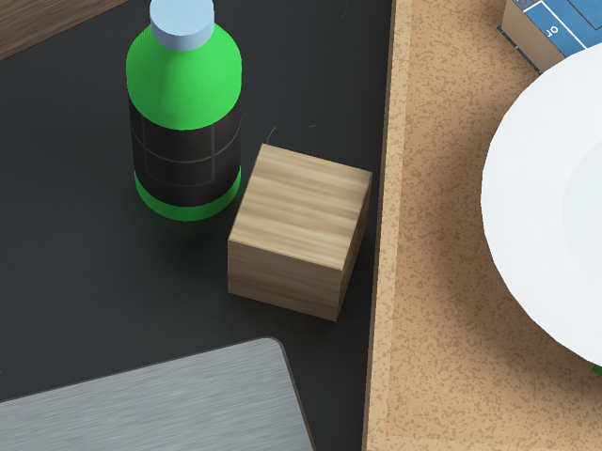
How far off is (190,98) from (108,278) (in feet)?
0.422

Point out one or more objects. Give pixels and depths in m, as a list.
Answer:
- cube [298, 232]: 0.998 m

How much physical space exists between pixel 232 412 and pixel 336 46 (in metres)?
0.234

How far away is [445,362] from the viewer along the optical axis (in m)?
1.028

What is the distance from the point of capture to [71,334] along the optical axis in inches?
40.63

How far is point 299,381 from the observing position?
40.30 inches

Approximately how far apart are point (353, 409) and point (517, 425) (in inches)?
3.27

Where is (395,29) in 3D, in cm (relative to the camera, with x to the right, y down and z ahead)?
(4.9, -10.1, 103.9)

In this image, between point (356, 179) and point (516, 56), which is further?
point (516, 56)

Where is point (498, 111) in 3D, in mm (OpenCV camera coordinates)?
(108, -62, 1102)

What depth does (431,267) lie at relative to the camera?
105.4 centimetres

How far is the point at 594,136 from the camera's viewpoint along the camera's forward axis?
3.438 ft

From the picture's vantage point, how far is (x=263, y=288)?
1.031 metres

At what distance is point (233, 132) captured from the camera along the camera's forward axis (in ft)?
3.334

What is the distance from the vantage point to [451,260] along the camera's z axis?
105.6 centimetres

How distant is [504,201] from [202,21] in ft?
0.615

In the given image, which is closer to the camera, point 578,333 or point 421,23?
point 578,333
